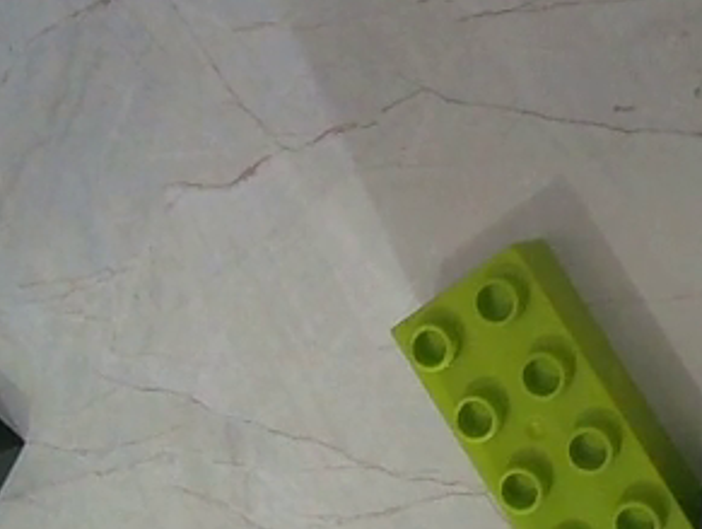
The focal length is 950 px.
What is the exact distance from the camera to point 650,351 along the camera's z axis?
183 mm

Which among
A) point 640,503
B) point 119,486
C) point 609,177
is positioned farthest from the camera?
point 119,486

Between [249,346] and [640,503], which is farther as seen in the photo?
[249,346]

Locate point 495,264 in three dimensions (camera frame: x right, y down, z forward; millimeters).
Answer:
(27, 0, 178)

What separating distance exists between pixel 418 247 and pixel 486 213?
0.017m

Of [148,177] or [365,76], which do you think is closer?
[365,76]

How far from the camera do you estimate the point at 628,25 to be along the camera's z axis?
0.181m

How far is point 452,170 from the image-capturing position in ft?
0.656

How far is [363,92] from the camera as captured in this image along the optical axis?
0.683ft

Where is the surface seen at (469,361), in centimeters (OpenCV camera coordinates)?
(2.3, 1.9, 18.0)

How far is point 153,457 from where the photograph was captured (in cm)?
24.4

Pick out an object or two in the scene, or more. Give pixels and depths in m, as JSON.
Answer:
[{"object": "lime brick", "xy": [541, 414], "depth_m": 0.175}]

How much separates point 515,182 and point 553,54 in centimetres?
2.6

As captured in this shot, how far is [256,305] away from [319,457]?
1.50 inches

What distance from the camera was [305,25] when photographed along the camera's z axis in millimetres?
213

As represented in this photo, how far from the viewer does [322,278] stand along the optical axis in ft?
0.711

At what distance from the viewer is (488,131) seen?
7.70 inches
